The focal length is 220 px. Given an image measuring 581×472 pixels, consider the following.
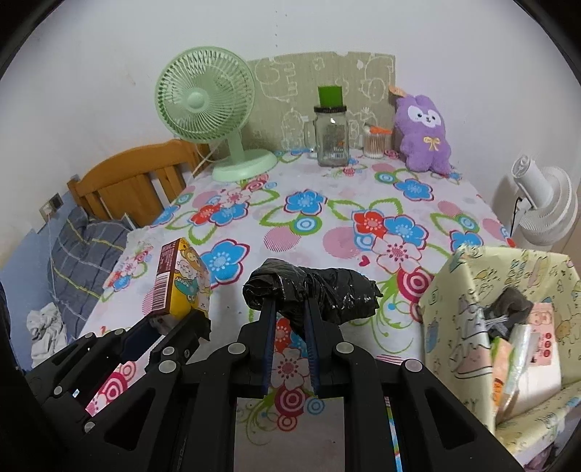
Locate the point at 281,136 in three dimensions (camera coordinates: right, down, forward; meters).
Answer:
(-0.021, -0.320, 0.581)

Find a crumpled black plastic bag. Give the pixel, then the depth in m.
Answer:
[326, 288], 0.139 m

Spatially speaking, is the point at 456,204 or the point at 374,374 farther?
the point at 456,204

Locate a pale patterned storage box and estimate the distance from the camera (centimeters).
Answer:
(472,291), 10.6 centimeters

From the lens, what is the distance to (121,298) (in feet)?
0.894

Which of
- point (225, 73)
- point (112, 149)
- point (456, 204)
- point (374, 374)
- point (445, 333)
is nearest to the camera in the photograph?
point (374, 374)

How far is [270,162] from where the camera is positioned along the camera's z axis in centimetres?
51.6

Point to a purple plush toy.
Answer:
(425, 131)

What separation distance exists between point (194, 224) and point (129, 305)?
18.9 cm

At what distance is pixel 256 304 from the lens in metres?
0.130

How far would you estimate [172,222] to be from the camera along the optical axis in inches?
15.92

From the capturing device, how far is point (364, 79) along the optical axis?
1.406ft

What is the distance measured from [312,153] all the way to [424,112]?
1.047 feet

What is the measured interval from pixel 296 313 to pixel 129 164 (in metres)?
0.883

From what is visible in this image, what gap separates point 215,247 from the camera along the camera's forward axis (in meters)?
0.328

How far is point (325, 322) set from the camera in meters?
0.097

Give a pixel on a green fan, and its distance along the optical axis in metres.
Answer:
[206,108], 0.338 metres

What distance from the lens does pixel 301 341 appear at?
206 millimetres

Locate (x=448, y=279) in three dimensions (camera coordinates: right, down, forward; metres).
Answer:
(0.124, 0.023, 0.141)

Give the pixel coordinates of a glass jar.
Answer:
(332, 137)

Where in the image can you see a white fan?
(544, 203)

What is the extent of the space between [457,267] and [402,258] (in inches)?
5.31

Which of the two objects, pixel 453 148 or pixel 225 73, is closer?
pixel 225 73
